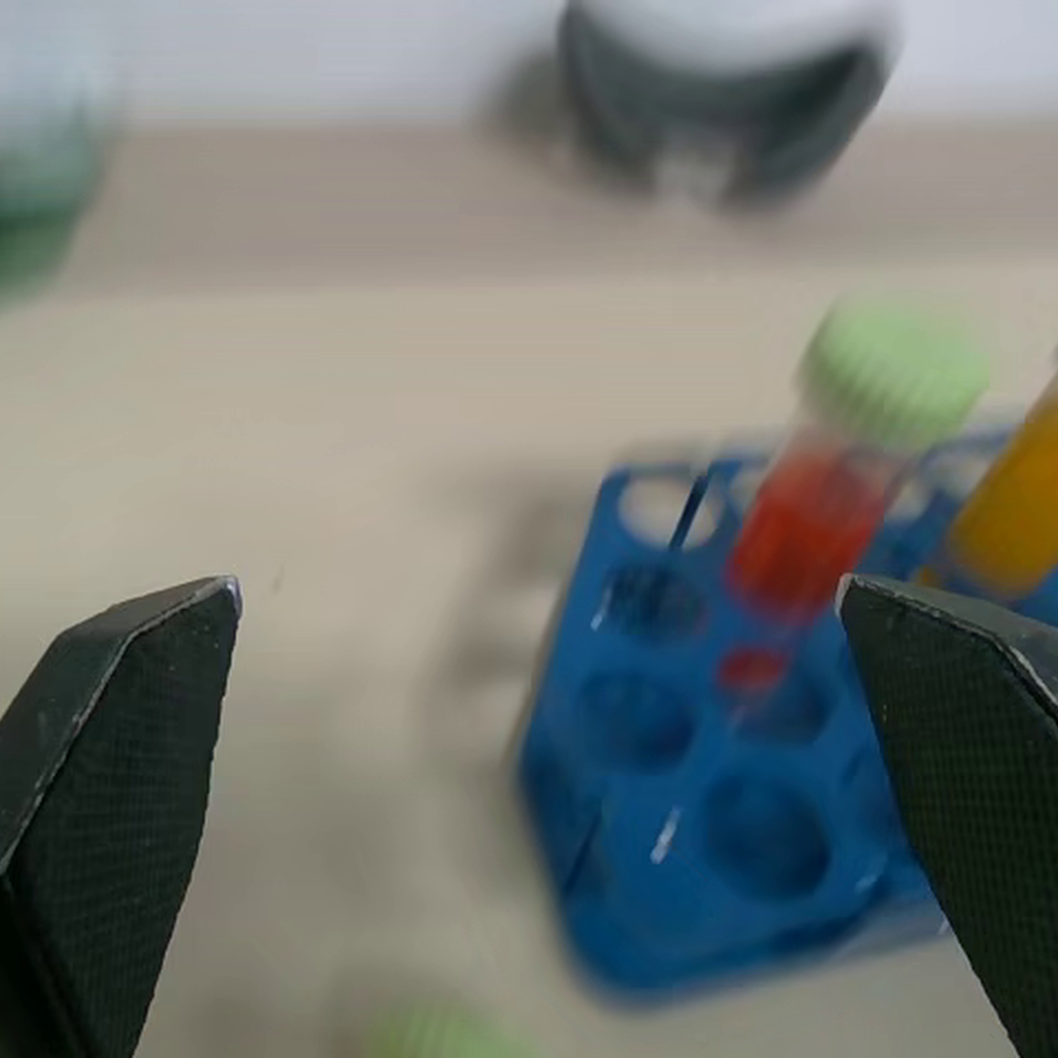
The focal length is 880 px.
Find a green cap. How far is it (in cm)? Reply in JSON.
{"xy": [889, 373], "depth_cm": 18.3}
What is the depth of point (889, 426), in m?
0.182
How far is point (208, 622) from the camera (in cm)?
9.4
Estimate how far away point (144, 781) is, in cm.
7.4
